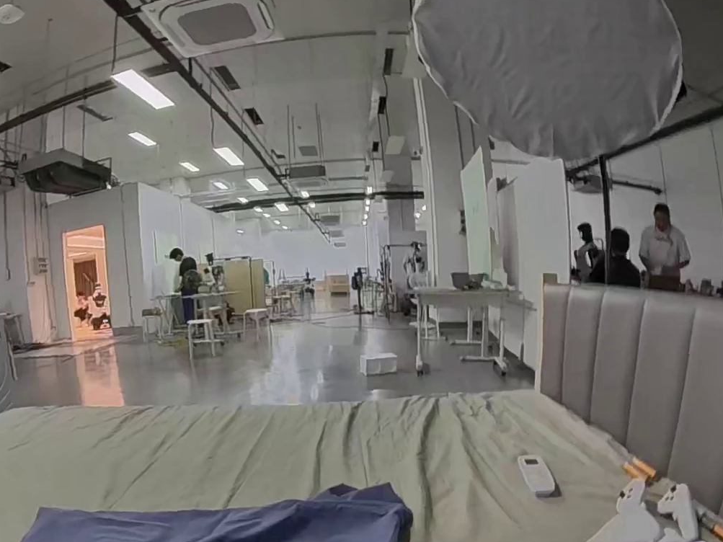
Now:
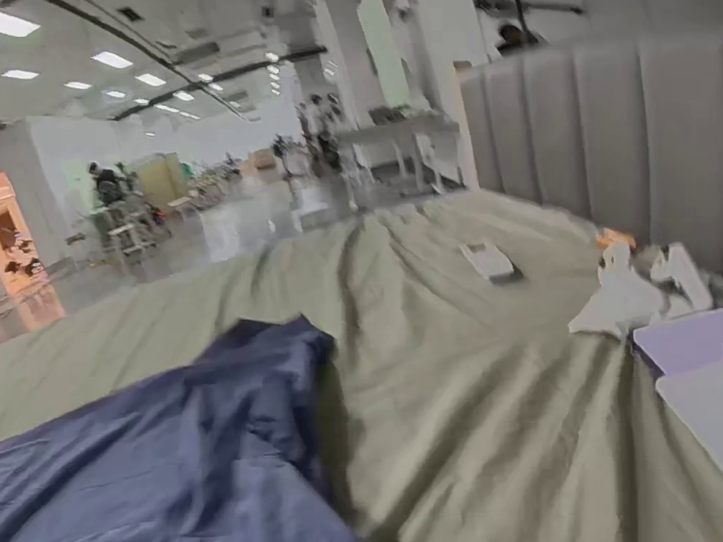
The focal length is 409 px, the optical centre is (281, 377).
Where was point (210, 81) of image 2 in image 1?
[309, 199]
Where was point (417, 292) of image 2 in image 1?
[478, 493]
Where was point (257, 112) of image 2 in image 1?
[343, 238]
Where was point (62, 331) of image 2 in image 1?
[157, 422]
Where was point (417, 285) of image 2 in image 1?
[479, 486]
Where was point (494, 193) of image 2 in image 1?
[553, 402]
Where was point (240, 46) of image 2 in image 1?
[344, 174]
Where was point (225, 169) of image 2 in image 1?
[301, 286]
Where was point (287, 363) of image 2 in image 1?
[379, 524]
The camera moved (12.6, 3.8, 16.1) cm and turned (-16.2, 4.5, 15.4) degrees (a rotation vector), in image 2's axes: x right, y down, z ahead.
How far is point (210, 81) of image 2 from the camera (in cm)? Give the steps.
Match in image 1: (309, 199)
Lens distortion: too large to triangulate
Depth ≈ 603.6 cm
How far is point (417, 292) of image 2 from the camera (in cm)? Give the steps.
Match in image 1: (478, 493)
Lens distortion: too large to triangulate
Depth ≈ 53.5 cm
